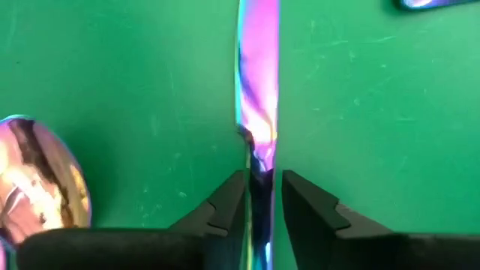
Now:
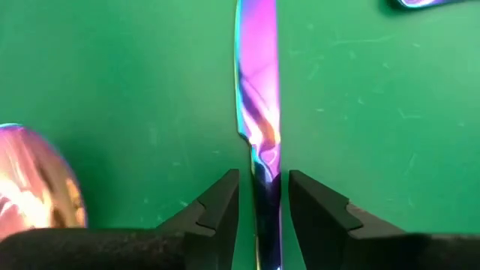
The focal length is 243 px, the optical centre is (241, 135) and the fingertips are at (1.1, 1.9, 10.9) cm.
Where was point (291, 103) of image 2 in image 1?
[288, 103]
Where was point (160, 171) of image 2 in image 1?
[160, 161]
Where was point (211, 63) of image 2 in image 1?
[212, 59]
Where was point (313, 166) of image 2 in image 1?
[307, 164]
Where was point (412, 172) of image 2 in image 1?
[403, 172]
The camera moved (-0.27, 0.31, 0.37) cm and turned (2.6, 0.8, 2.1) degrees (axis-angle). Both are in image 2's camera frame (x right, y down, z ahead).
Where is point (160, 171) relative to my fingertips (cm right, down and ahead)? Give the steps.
In image 1: (160, 161)
Lens distortion: small
Without the rotation = (160, 161) rotated by (-2.6, -0.8, -2.1) degrees = (157, 175)
Disparity in y = 175 − 171 = 4 px, too small to triangulate
Estimated depth ≈ 10.1 cm
Right of the camera = (x − centre x) × depth / focal length = (160 − 241) × 10.1 / 243 = -3.4 cm
Down from the camera = (y − centre y) × depth / focal length = (171 − 135) × 10.1 / 243 = 1.5 cm
Offset = (right, down, depth) − fingertips = (-3.4, 1.5, 10.1) − (1.1, 1.9, 10.9) = (-4.5, -0.4, -0.8) cm
Would the fingertips close on that exact spot? maybe
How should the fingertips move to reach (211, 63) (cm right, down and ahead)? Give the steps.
In image 1: (212, 59)
Lens distortion: small
Without the rotation = (212, 59) rotated by (-2.6, -0.8, -2.1) degrees = (206, 72)
Disparity in y = 72 − 63 = 9 px, too small to triangulate
Estimated depth ≈ 10.8 cm
Right of the camera = (x − centre x) × depth / focal length = (211 − 241) × 10.8 / 243 = -1.3 cm
Down from the camera = (y − centre y) × depth / focal length = (63 − 135) × 10.8 / 243 = -3.2 cm
Offset = (right, down, depth) − fingertips = (-1.3, -3.2, 10.8) − (1.1, 1.9, 10.9) = (-2.4, -5.1, -0.1) cm
Would the fingertips close on that exact spot? no
